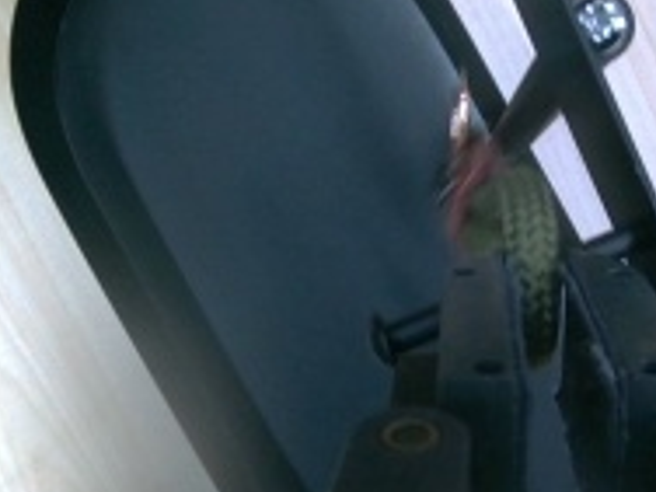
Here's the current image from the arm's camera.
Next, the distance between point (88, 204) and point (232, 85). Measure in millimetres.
70 millimetres
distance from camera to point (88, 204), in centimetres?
30.9 centimetres
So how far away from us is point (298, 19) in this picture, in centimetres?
29.8 centimetres
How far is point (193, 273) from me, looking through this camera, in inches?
12.0 inches
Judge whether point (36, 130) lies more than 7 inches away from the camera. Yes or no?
yes
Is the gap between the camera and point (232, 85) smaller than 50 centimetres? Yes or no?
yes
